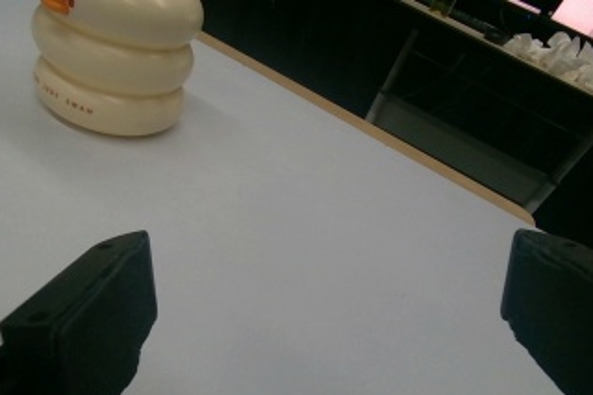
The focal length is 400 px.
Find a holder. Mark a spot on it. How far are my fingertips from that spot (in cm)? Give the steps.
Where the fingertips would meet: pixel (324, 245), depth ≈ 11.2 cm
Holder: pixel (112, 69), depth ≈ 25.0 cm
Ahead = object depth - fingertip depth = 25.0 - 11.2 = 13.8 cm
Right of the fingertips ≈ -12.1 cm
Down from the fingertips ≈ -10.2 cm
Total distance = sqrt(ahead^2 + right^2 + down^2) = sqrt(13.8^2 + (-12.1)^2 + (-10.2)^2) = 21.0 cm
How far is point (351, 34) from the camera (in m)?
2.007
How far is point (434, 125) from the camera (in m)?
1.753
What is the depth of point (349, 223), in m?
0.312
